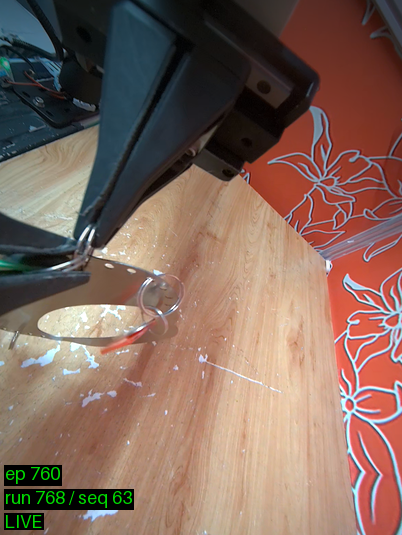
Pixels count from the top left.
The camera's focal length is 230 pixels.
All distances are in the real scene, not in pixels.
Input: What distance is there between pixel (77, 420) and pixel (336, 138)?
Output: 0.796 metres
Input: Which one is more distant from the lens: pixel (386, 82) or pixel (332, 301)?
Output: pixel (332, 301)
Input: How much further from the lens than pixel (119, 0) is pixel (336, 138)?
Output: 0.552 metres
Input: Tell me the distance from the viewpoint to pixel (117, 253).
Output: 0.328 metres
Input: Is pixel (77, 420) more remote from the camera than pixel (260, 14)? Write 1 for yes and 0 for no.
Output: 1
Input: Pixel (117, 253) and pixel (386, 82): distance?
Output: 0.699 metres
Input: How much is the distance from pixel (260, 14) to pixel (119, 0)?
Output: 0.060 metres
